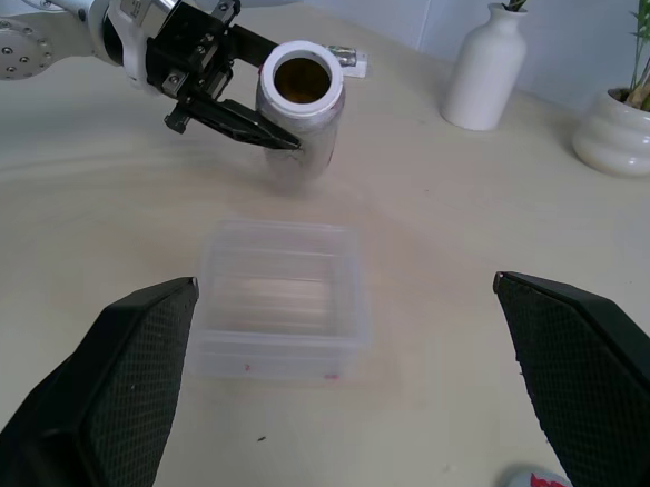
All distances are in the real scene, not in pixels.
1. dist the spot at (x=106, y=337) to the spot at (x=12, y=41)? Tell me briefly.
Approximately 34.2 cm.
2. Which is closer: the spot at (x=597, y=106), the spot at (x=197, y=93)? Tell me briefly.
The spot at (x=197, y=93) is the nearer one.
3. Please estimate how far the spot at (x=446, y=105) lies from the spot at (x=197, y=93). Tell me briefly.
Around 39.0 cm, point to point.
4. Pick the nearer of the spot at (x=12, y=41) and the spot at (x=446, y=105). Tell me briefly.
It's the spot at (x=12, y=41).
5. Does the gap between the lens and the spot at (x=117, y=460) exceed 3 cm?
Yep
6. Is it the spot at (x=106, y=337) or the spot at (x=476, y=50) that's farther from the camera? Tell me briefly.
I'd go with the spot at (x=476, y=50).
7. what's the real distance the spot at (x=476, y=50) to the spot at (x=597, y=106)
Tell me briefly.
Close to 15.5 cm.
